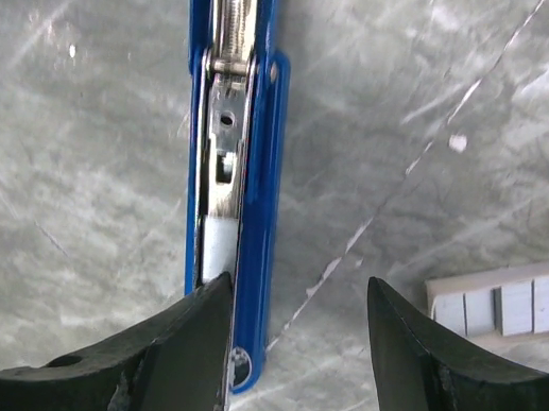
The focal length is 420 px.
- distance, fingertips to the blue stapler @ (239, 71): 7.3 centimetres
